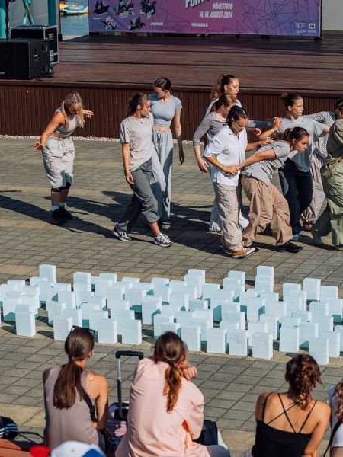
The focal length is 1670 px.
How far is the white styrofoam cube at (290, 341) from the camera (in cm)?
1298.1
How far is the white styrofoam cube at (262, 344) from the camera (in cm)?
1281.8
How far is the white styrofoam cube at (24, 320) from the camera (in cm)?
1371.6
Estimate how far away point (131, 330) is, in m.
13.342
